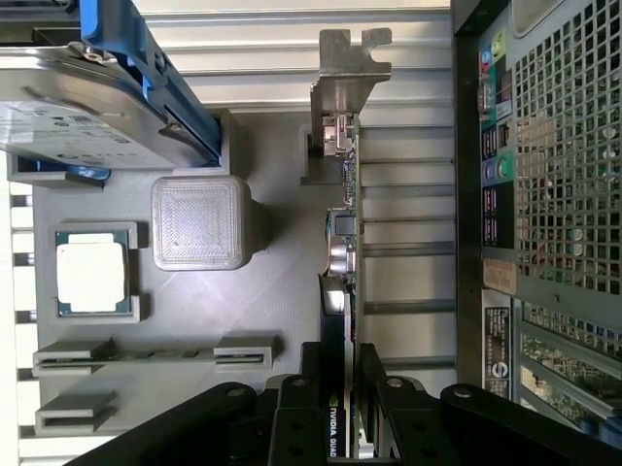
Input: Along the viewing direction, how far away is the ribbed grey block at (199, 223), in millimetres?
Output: 115 mm
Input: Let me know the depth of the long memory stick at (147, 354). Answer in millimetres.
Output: 245 mm
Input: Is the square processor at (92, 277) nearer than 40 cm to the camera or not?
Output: yes
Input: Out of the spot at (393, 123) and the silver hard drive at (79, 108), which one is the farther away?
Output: the spot at (393, 123)
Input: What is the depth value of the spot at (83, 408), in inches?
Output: 9 in
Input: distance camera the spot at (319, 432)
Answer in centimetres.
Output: 9 cm
